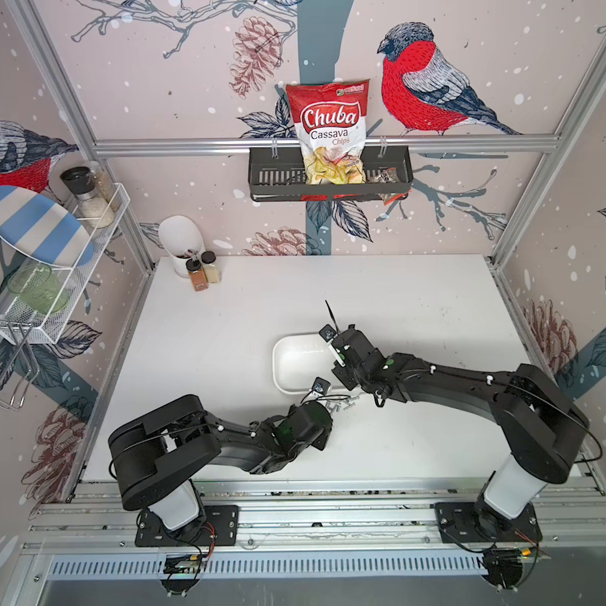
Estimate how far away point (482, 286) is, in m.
1.193
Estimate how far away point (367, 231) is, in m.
1.222
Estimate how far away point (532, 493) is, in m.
0.548
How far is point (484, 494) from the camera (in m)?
0.650
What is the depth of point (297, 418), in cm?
68.8
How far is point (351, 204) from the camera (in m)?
1.148
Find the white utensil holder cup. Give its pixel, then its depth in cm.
(180, 236), 112.9 cm
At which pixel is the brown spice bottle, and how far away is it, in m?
(199, 281), 1.129 m
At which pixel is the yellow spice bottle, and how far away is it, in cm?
(210, 265), 112.1 cm
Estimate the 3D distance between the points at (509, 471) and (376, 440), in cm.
34.0
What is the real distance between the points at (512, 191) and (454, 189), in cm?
17.8
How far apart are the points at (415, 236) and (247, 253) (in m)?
0.574
